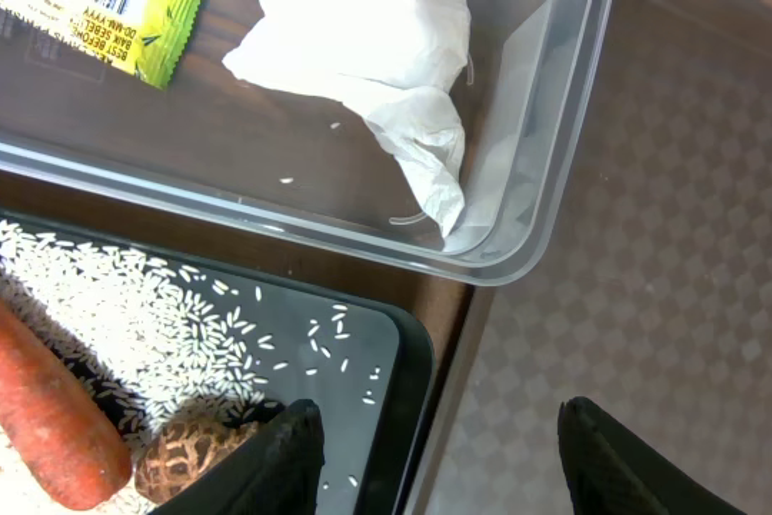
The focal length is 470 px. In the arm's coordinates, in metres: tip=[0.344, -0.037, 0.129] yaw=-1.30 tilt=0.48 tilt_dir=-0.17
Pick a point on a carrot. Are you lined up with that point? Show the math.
Carrot: pixel (65, 438)
Spot straight below the gripper: (379, 320)
Offset right in the picture ≈ -0.123 m
Offset up in the picture ≈ -0.040 m
Picture right, in the arm's axes = (cos(yaw), sin(yaw)) = (cos(-1.30), sin(-1.30)) = (0.267, -0.964)
Picture up, in the arm's axes = (-sin(yaw), cos(yaw)) = (0.964, 0.267)
Move = offset right × picture right + offset up × picture up = -0.123 × (0.267, -0.964) + (-0.040) × (0.964, 0.267) = (-0.071, 0.108) m
New position = tip + move = (0.344, -0.037) + (-0.071, 0.108) = (0.273, 0.071) m
Distance to move = √((-0.071)² + 0.108²) = 0.129 m
Lined up (within 0.02 m)? 0.129 ≥ 0.02, so no
